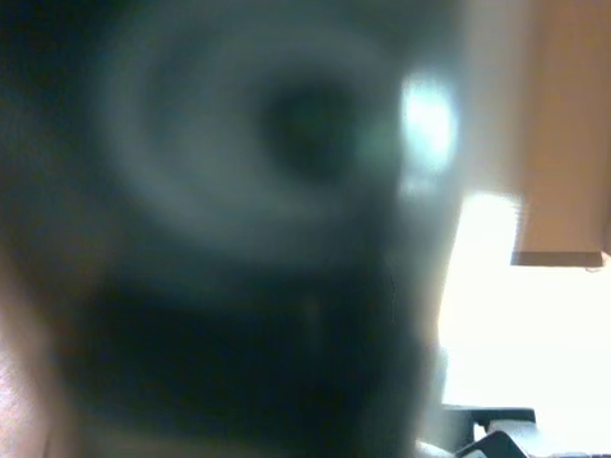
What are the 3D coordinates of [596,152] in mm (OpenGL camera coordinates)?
(575, 151, -792)

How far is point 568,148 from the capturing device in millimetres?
800

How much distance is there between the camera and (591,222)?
2.755 ft

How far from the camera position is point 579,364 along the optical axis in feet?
6.830

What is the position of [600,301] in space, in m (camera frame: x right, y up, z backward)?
(1.476, -0.365, -2.006)

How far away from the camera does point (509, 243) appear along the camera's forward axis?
2.862ft

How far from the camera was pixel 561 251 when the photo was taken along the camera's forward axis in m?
0.860

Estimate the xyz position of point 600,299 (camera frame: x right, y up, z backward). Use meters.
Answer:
(1.475, -0.351, -2.004)

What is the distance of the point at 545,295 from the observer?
200.2 centimetres

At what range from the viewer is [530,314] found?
202.6 centimetres

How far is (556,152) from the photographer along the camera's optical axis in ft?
2.642

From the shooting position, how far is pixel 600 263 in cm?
83.4

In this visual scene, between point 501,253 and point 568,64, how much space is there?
15.25 inches
